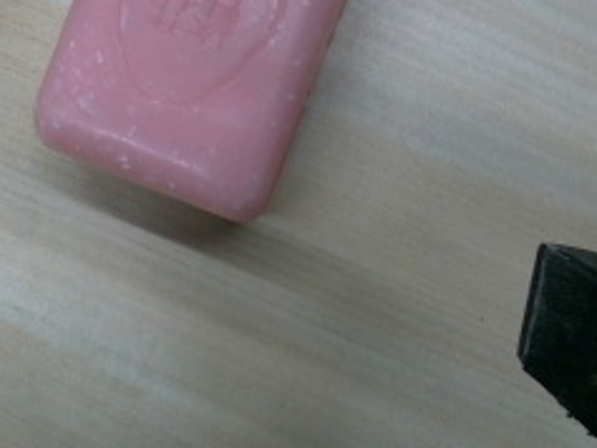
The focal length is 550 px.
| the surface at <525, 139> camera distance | 14 cm |
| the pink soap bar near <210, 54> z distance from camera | 11 cm |
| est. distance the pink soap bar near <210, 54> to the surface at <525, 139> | 8 cm |
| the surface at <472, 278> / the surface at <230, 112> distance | 7 cm |
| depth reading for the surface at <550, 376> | 9 cm |
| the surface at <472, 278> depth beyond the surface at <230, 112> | 3 cm |
